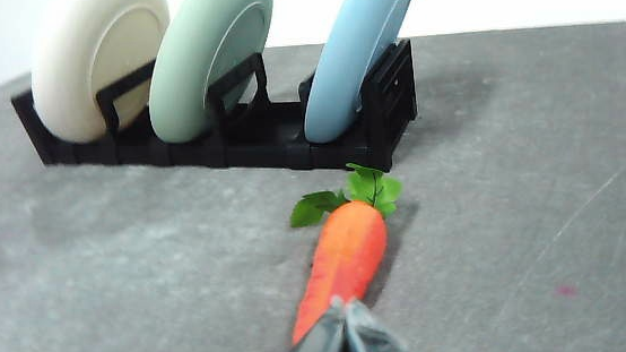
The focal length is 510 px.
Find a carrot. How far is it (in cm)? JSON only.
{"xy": [353, 240], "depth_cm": 31.3}
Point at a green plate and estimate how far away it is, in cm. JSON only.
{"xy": [219, 26], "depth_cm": 41.3}
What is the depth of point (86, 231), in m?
0.440
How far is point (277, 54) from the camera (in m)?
0.783
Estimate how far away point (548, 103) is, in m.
0.496
